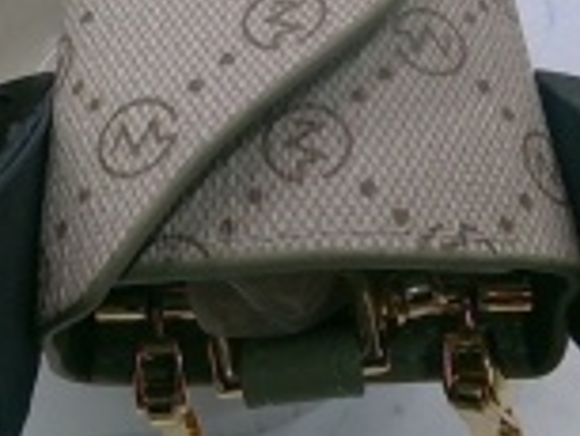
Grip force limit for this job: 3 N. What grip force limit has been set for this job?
The grip force limit is 3 N.

Measure the straight-line distance from the spot at (422, 418) to the spot at (58, 418). Answer in centimeters.
9.2 cm.

Please tell me the depth of the spot at (525, 297) as seen from the camera. Answer in centimeters.
9.2 cm.

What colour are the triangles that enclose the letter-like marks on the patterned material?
The letter-like marks are enclosed in brown circles, not triangles.

What is the true 3D distance from the spot at (92, 434) to the key pouch at (297, 32) (centimeters)?
15.5 cm.

distance from camera to the key pouch at (297, 32) (centimeters)?
8.6 cm.

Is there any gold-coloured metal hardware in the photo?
Yes, there is.

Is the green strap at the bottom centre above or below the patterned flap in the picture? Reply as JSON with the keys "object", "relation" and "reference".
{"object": "green strap", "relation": "below", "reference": "patterned flap"}

